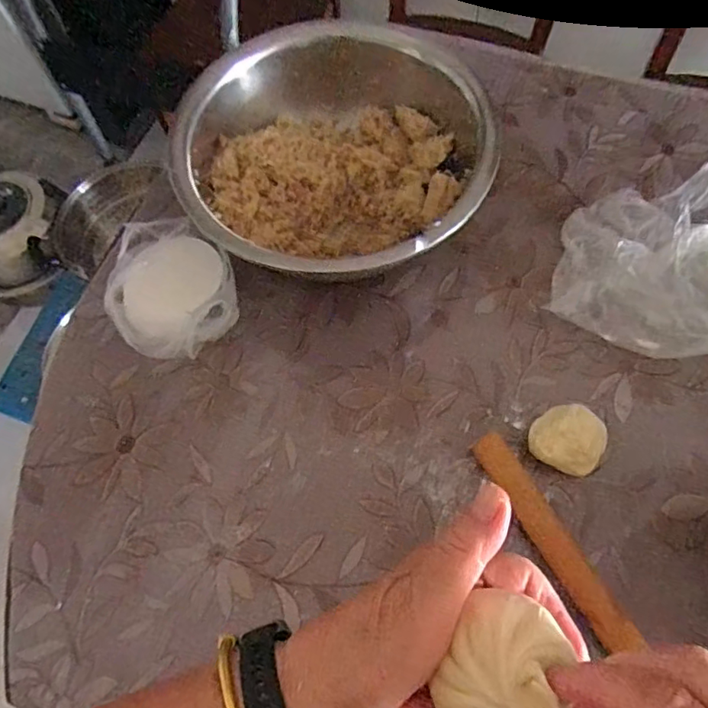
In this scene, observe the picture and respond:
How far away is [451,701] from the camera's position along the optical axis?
222 mm

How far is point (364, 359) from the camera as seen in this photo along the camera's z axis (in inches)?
22.06

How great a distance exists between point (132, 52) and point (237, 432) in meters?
1.29

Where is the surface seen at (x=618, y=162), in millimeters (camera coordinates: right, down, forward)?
(318, -231, 659)

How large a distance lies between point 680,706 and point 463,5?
4.678 ft

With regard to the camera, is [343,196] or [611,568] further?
[343,196]

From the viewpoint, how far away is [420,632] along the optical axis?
0.718 feet

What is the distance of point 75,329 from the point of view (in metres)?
0.58

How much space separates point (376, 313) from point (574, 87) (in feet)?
1.35

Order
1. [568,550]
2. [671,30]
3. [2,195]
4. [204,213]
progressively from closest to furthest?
[568,550] → [204,213] → [671,30] → [2,195]

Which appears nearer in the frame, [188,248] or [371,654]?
[371,654]

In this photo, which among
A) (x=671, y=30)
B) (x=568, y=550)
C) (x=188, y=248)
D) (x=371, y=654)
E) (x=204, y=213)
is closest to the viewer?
(x=371, y=654)

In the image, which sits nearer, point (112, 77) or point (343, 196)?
point (343, 196)

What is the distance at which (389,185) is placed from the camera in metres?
0.60

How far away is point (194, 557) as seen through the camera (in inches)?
19.18

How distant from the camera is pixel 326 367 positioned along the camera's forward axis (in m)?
0.56

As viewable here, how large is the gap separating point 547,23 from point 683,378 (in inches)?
41.01

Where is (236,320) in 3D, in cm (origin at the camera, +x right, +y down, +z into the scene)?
(-12.0, -3.4, 56.1)

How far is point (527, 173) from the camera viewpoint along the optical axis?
0.64 m

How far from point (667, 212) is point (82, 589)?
2.144ft

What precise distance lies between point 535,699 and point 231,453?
0.37 metres

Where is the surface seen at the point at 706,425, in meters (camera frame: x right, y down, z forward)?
(0.336, 0.068, 0.522)

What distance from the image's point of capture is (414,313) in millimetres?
580
